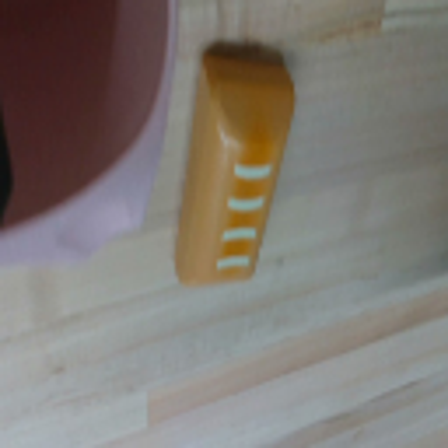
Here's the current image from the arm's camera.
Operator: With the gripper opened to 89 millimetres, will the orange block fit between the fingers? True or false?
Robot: true
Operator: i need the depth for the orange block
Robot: 206 millimetres
